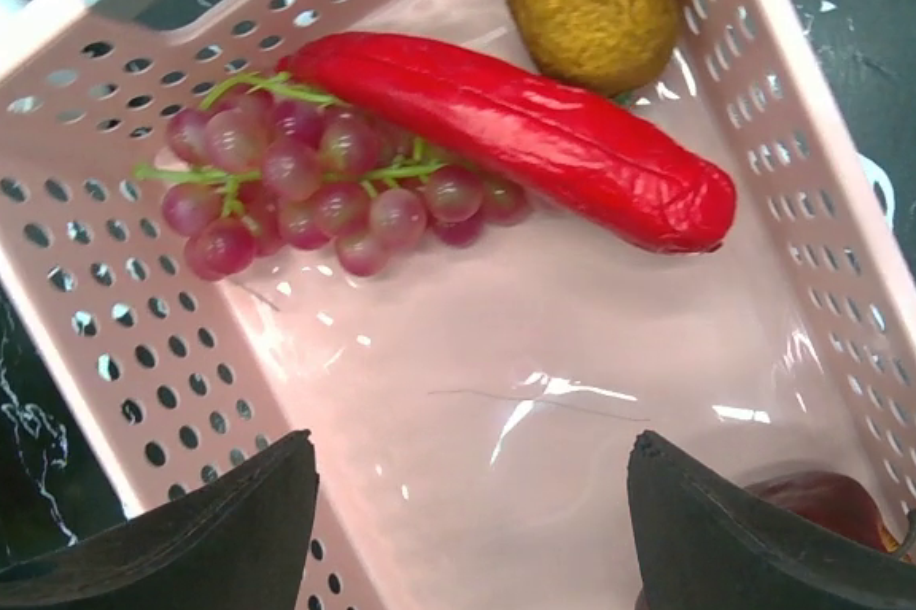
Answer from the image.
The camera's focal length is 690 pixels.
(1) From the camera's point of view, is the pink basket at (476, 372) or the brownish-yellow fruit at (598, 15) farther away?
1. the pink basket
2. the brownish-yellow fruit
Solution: 1
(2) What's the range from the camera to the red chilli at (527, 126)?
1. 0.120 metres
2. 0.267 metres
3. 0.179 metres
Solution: 3
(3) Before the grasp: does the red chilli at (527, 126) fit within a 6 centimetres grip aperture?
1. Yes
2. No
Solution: 1
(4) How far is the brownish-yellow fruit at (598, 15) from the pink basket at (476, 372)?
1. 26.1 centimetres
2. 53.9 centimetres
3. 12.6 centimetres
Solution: 3
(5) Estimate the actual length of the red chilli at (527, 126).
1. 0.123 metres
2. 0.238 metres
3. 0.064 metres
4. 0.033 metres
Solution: 1
